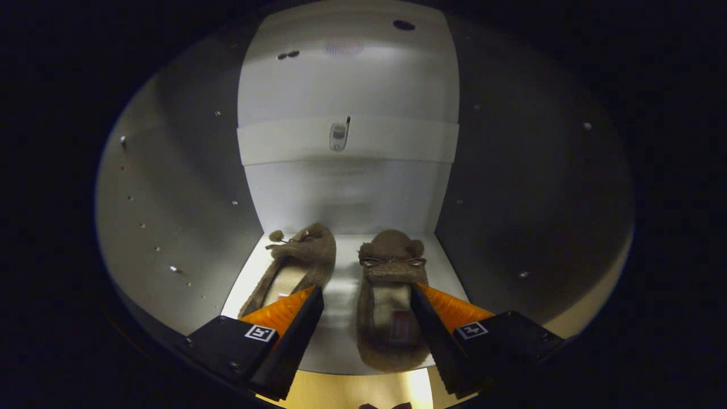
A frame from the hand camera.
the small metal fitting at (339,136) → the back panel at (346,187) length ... 9.4 cm
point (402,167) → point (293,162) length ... 17.0 cm
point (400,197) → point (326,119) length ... 18.6 cm
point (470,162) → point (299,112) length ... 25.8 cm
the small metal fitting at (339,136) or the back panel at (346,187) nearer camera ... the small metal fitting
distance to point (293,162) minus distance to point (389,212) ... -6.2 cm
